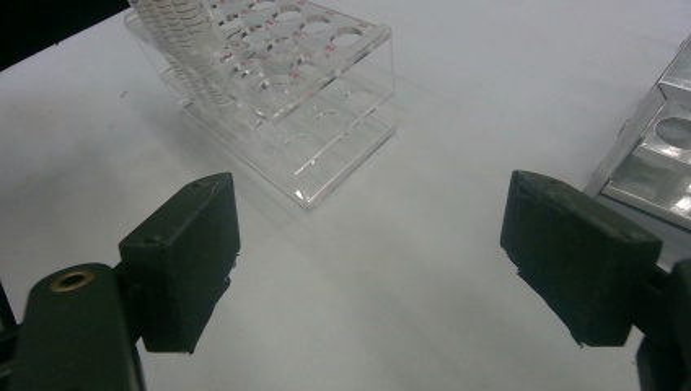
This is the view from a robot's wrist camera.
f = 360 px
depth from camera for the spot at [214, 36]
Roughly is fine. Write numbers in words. twenty centimetres
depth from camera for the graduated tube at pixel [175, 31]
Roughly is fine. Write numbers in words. twenty centimetres
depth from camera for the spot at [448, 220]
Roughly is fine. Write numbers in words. nineteen centimetres
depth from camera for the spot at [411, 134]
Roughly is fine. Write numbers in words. twenty-three centimetres
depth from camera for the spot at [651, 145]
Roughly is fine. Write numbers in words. fifteen centimetres
